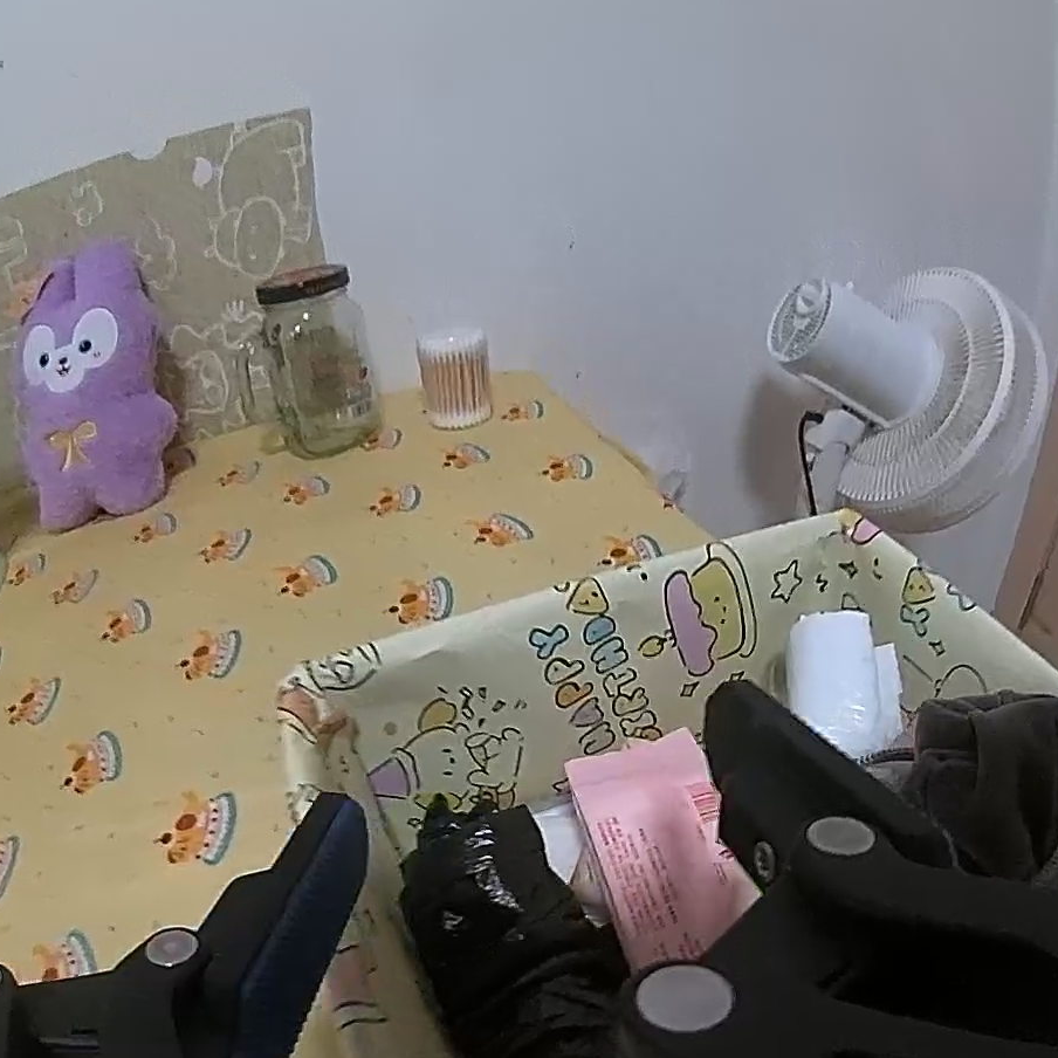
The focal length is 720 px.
Using the dark grey cloth at (987, 776) as the anchor, which vertical direction in the image is the cotton-swab tub at (454, 377)? Answer up or down. Up
right or left: to end up in the horizontal centre of the frame, which way does the white floor fan move? Left
To head to the black plastic bag at (508, 956), should the white tissue pack at (835, 672) move down or up in the image? Down
in terms of distance from the camera, is the white floor fan farther or closer than the pink pack at (666, 858)? Farther
what move in the camera's directions, left/right, up/down and forward/back, gets the white floor fan at (929, 396) to where the black plastic bag at (508, 956) is? Answer in millimeters. Left by 358 millimeters, down by 291 millimeters and back by 460 millimeters
For a robot that picked up the purple plush bunny, which way would it carry it to reach the cotton-swab tub at (454, 377), left or right in the frame? Right
Would the gripper, opening to 100 millimeters, be too small for the cotton-swab tub at (454, 377)? No
With respect to the white tissue pack at (835, 672), is the pale yellow cartoon-print fabric box at (517, 652) on the right or the left as seen in the photo? Left
